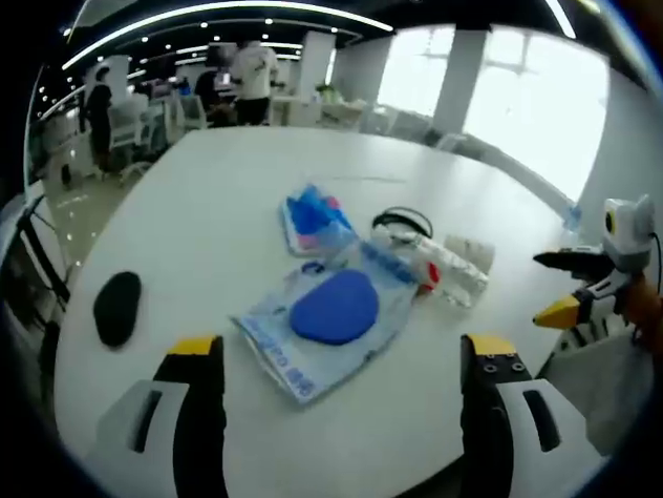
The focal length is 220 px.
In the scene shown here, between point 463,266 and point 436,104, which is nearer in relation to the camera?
point 463,266

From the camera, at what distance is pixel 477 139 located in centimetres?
200.4

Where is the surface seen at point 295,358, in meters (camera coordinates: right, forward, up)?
(-0.033, 0.180, -0.097)

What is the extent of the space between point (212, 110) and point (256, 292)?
236.6cm

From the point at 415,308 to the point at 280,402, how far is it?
19.0 centimetres

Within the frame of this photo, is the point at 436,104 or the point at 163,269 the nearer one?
the point at 163,269

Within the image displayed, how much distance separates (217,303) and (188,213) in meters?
0.20

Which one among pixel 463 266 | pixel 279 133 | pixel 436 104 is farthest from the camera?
pixel 436 104

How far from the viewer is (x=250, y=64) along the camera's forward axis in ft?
5.52

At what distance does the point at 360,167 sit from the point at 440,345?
0.53m

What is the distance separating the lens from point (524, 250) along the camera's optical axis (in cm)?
43.3

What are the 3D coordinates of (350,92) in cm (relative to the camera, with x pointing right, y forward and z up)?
(42.4, 433.6, 368.3)

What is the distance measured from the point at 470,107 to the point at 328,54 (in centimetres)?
374.2

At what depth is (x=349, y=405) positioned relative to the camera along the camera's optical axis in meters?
0.16

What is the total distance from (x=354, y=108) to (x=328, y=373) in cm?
329.3

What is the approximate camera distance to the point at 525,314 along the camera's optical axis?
0.858ft

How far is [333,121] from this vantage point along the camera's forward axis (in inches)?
112.26

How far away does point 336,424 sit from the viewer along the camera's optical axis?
145 mm

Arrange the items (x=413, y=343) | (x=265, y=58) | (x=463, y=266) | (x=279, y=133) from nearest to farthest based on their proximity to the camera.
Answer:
(x=413, y=343) → (x=463, y=266) → (x=279, y=133) → (x=265, y=58)

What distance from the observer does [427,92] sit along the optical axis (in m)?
2.59

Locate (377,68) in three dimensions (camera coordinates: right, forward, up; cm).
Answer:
(90.5, 343.8, 372.5)

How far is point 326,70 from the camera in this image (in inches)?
156.96

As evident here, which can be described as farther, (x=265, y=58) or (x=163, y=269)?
(x=265, y=58)
